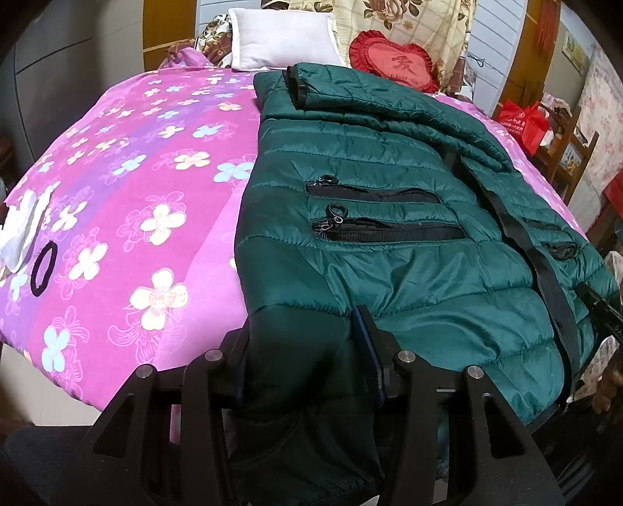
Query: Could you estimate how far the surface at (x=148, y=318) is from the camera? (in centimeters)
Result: 11.3 centimeters
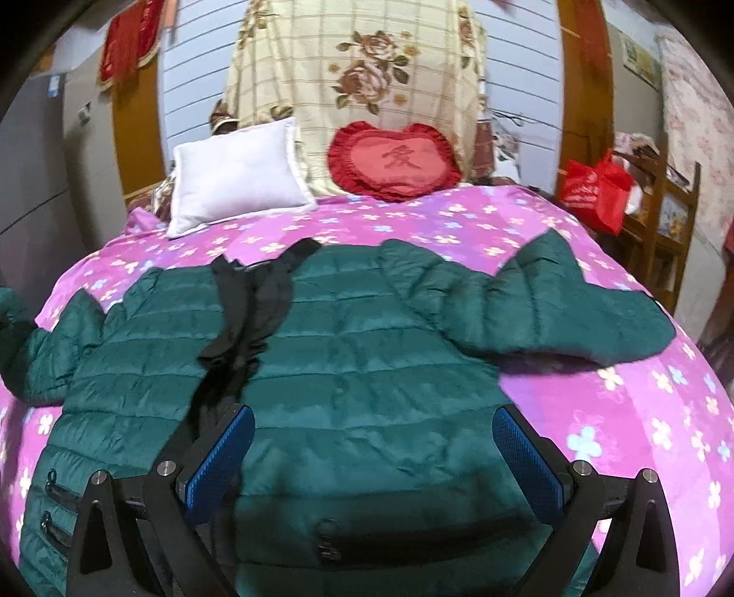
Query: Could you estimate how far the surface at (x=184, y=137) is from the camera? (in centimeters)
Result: 82.8 centimeters
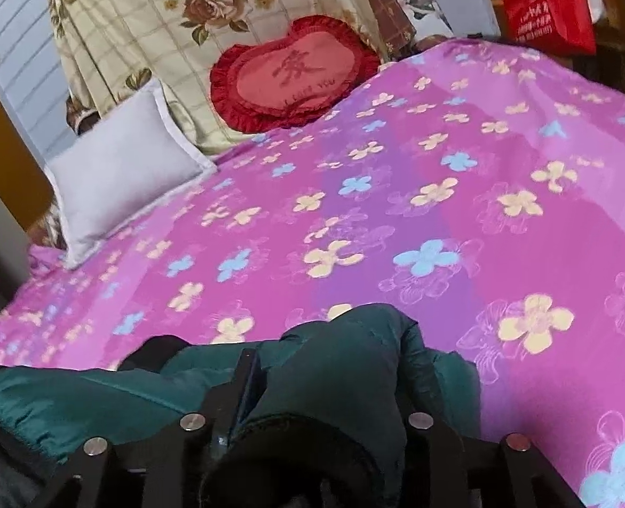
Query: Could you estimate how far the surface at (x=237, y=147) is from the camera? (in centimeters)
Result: 77.0 centimeters
